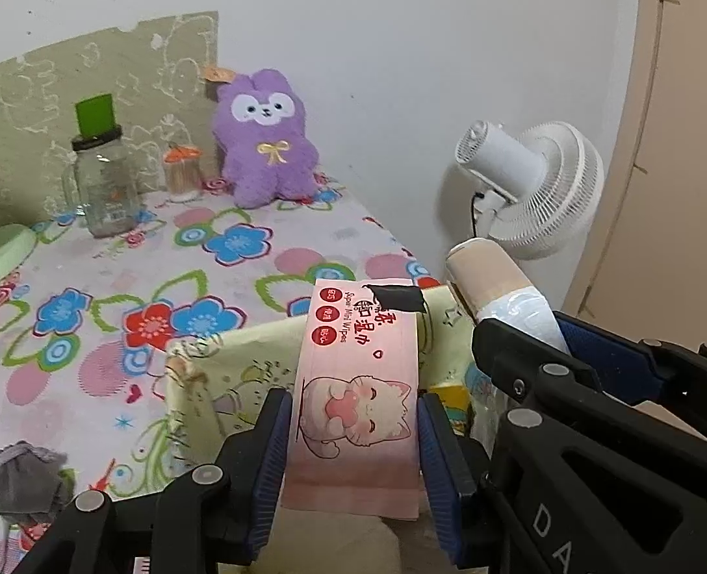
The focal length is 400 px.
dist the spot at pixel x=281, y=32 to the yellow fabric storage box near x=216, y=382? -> 57.0cm
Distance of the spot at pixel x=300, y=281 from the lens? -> 39.8cm
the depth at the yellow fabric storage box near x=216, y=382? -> 19.8cm
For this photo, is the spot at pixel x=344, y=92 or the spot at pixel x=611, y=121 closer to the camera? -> the spot at pixel x=344, y=92
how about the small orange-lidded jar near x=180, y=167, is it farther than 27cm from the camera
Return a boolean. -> true
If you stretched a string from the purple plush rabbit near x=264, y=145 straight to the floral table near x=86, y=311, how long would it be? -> 31.3cm
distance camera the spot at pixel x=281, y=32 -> 53.7cm
